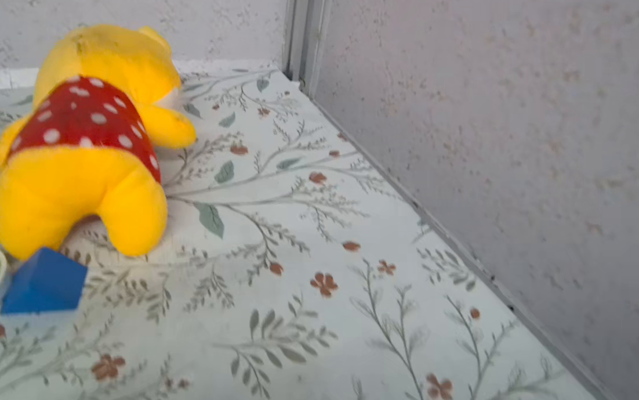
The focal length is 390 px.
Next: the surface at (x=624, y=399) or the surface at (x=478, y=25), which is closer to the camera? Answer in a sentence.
Checking the surface at (x=624, y=399) against the surface at (x=478, y=25), the one with less depth is the surface at (x=624, y=399).
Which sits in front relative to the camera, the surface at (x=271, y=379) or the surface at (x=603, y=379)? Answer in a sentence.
Of the surface at (x=271, y=379) and the surface at (x=603, y=379), the shallower in depth is the surface at (x=271, y=379).
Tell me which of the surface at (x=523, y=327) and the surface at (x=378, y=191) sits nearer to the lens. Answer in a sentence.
Of the surface at (x=523, y=327) and the surface at (x=378, y=191), the lower depth value goes to the surface at (x=523, y=327).
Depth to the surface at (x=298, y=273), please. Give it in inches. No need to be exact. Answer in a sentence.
Along the camera's viewing axis, the surface at (x=298, y=273) is 10 inches out.
